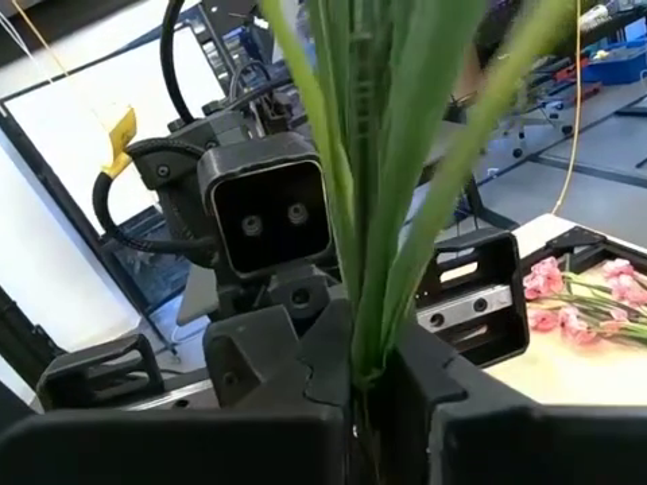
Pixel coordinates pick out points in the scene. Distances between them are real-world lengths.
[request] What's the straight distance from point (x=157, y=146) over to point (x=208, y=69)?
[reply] 10.0 ft
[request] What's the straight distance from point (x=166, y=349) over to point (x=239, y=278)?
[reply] 9.9 ft
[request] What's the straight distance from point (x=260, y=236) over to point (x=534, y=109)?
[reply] 12.3 ft
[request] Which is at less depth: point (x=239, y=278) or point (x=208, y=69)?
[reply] point (x=239, y=278)
